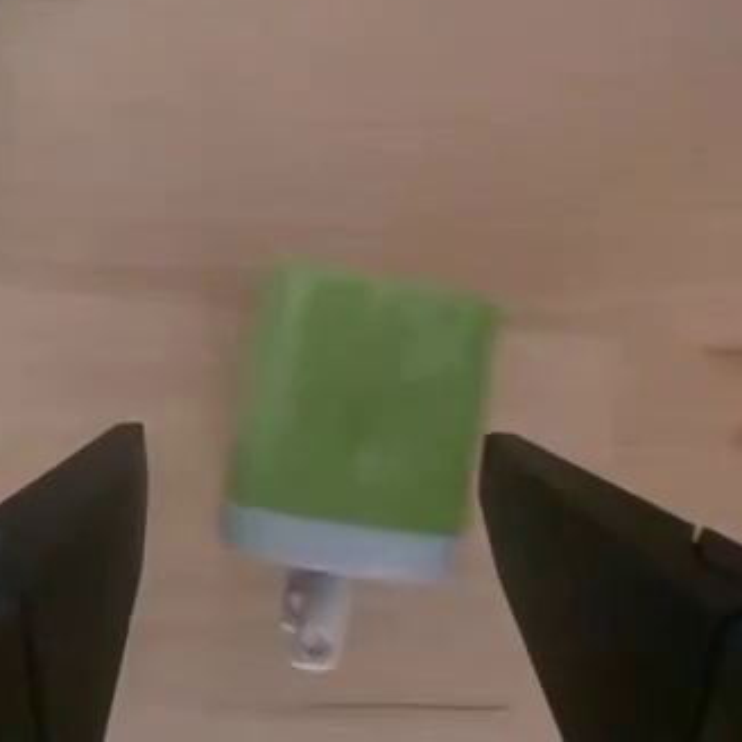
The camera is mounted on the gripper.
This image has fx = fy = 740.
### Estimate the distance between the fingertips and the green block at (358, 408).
Around 1.0 cm

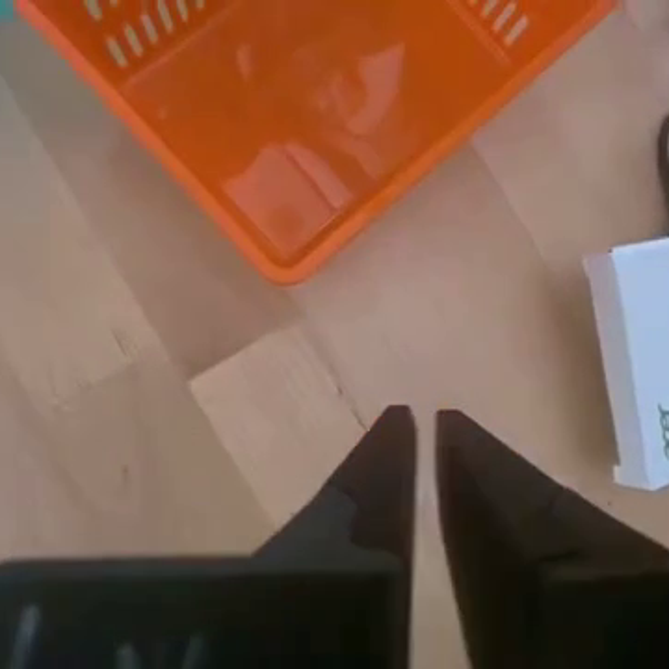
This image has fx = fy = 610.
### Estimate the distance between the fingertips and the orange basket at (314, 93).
Around 16.9 cm

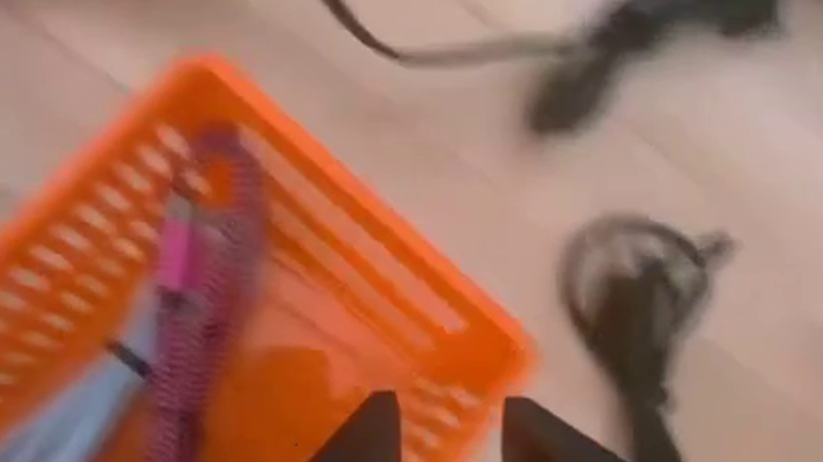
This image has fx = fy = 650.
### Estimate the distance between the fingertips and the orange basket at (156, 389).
Around 10.1 cm

